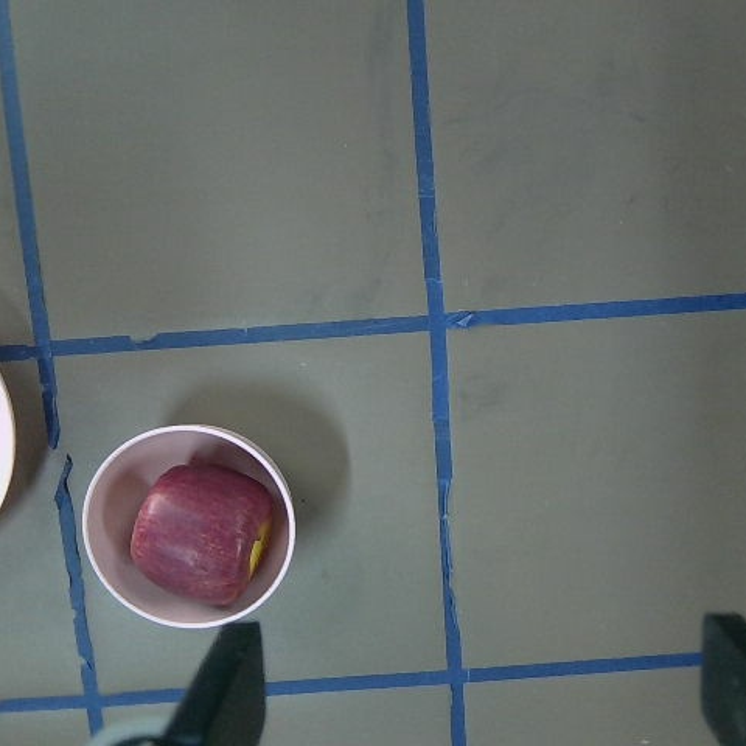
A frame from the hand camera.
* **width (the apple at column 204, row 533) (centimeters):** 7.1
* **depth to the apple at column 204, row 533 (centimeters):** 39.0
